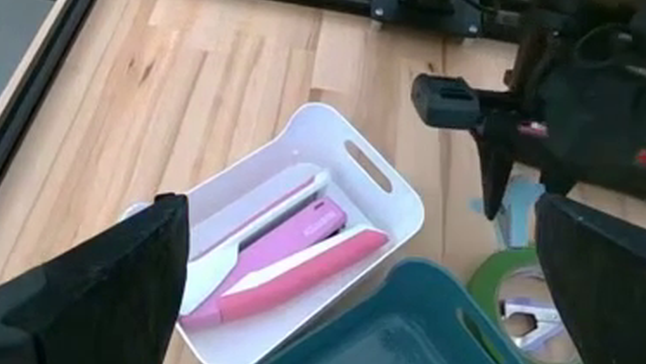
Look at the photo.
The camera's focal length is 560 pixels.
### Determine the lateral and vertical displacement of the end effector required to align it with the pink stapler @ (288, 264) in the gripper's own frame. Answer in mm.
34 millimeters to the left and 193 millimeters down

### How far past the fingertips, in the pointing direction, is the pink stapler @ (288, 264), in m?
0.28 meters

